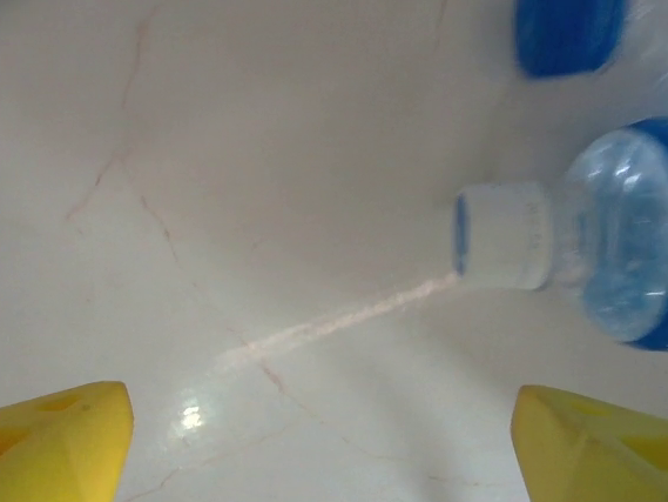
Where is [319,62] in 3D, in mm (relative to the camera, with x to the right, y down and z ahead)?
(-5, -64, 156)

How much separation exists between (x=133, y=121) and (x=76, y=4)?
0.044m

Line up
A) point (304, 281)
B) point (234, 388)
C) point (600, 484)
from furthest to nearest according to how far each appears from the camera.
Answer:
1. point (234, 388)
2. point (304, 281)
3. point (600, 484)

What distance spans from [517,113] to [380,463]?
158mm

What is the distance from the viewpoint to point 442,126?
6.24 inches

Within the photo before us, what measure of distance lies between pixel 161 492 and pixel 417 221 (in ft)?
0.619

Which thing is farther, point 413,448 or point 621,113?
point 413,448

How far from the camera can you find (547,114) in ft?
0.504

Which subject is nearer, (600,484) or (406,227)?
(600,484)

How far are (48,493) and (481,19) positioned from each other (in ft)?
0.532

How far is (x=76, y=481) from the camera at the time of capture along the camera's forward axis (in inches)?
2.92

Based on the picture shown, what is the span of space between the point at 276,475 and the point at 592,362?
0.485 ft

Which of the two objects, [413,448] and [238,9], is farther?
[413,448]

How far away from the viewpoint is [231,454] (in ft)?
0.717

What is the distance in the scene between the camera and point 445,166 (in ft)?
0.535

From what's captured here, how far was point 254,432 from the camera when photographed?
0.212m

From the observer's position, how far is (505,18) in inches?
5.73

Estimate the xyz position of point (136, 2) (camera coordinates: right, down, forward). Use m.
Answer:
(-0.069, -0.086, 0.155)

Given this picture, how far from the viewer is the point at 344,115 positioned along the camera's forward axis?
161 millimetres

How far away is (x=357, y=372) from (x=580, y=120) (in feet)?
0.411

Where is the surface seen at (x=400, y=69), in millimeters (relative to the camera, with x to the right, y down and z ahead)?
(22, -61, 154)

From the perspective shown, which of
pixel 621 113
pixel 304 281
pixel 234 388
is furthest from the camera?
pixel 234 388

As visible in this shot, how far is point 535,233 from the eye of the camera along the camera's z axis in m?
0.152
